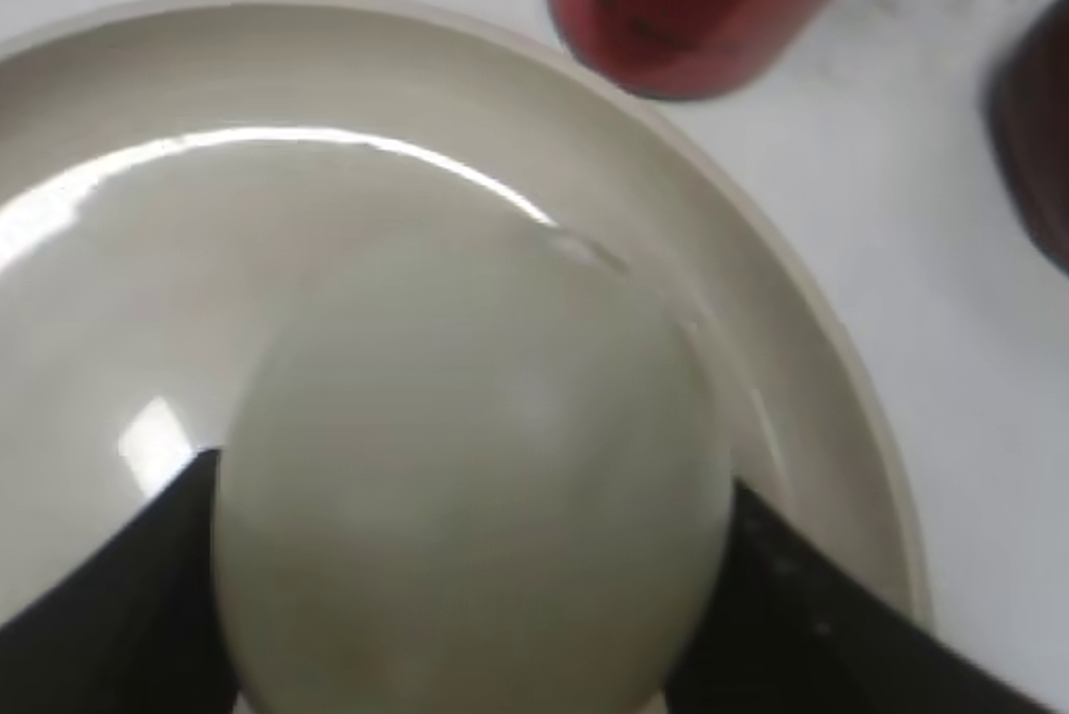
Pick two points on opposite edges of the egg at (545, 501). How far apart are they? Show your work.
True span: about 5.1 cm
Edges: (215, 501), (731, 501)
Span in pixels = 731 - 215 = 516 px
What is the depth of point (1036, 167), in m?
0.186
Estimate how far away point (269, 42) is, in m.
0.168
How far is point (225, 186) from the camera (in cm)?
17.4
